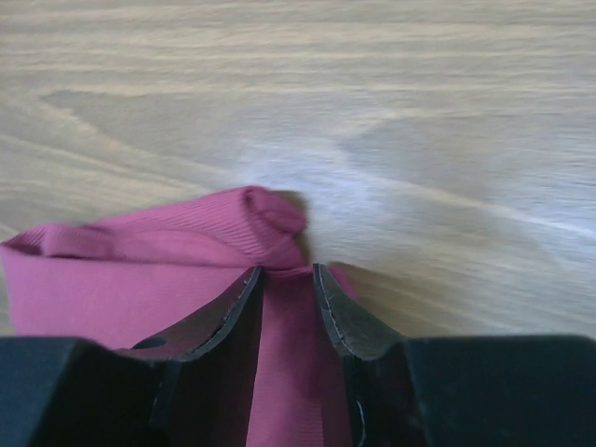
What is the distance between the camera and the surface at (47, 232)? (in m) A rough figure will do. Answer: roughly 0.18 m
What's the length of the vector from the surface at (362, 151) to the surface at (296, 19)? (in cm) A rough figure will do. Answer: roughly 6 cm
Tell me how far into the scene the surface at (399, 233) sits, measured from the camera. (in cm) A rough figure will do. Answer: roughly 14 cm
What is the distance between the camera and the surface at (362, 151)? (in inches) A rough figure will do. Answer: roughly 6 in
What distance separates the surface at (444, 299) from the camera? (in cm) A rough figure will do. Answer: roughly 14 cm
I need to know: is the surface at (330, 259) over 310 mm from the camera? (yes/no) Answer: no
